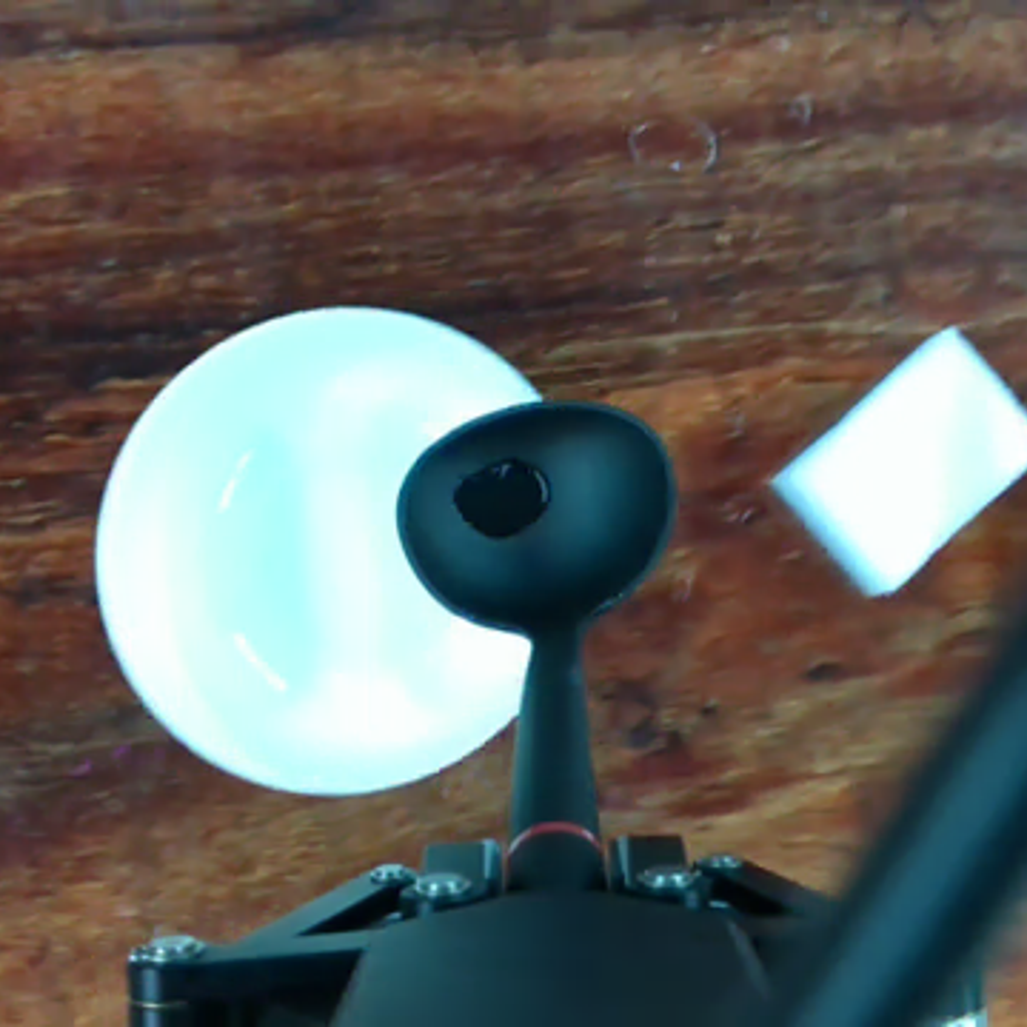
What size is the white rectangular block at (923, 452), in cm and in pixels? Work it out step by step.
Real size ≈ 10.7 cm
Opposite edges: (824, 543), (1001, 382)
Size in the image = √((1001 − 824)² + (543 − 382)²) = 239 px
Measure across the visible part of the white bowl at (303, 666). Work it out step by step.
Real size ≈ 18.2 cm
Opposite edges: (303, 791), (324, 312)
Size in the image = √((324 − 303)² + (791 − 312)²) = 479 px
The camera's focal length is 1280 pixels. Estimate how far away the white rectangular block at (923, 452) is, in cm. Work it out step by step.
Distance from the camera = focal length × real size / size in the image = 1280 × 10.7 / 239 = 57.3 cm
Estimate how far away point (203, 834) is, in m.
0.56
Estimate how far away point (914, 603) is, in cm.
59.9
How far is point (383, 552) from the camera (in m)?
0.56
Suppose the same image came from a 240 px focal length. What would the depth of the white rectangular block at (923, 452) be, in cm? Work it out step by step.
Distance from the camera = focal length × real size / size in the image = 240 × 10.7 / 239 = 10.7 cm
